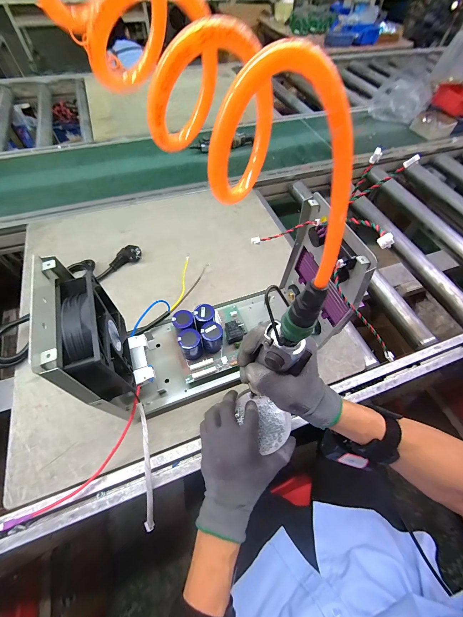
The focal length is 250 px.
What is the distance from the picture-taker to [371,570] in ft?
1.225

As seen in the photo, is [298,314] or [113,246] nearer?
[298,314]

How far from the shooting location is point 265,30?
1.687 metres

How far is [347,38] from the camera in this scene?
1.488m

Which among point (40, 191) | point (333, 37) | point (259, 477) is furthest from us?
point (333, 37)

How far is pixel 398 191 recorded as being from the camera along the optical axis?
79.2 cm

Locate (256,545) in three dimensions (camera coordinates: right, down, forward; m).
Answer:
(0.045, 0.427, 0.446)

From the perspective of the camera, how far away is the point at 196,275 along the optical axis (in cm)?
54.6

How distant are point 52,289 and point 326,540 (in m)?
0.571

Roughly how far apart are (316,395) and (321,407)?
0.017 m

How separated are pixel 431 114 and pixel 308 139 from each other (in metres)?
0.551

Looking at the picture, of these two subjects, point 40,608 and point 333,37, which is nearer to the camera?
point 40,608

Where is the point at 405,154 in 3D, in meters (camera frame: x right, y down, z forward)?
(0.637, -0.564, 0.905)

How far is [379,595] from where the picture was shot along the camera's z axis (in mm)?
345

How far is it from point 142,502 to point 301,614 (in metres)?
0.795

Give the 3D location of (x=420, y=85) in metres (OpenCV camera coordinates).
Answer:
(0.762, -0.902, 0.999)

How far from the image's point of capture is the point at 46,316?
243 millimetres

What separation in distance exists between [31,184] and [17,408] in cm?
67.5

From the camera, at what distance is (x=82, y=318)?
258 millimetres

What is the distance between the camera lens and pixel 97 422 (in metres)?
0.399

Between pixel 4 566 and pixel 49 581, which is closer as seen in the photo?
pixel 4 566

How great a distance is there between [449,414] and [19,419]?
1.172m

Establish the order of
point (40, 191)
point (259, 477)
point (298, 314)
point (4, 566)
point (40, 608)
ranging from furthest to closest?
point (40, 191), point (40, 608), point (4, 566), point (259, 477), point (298, 314)
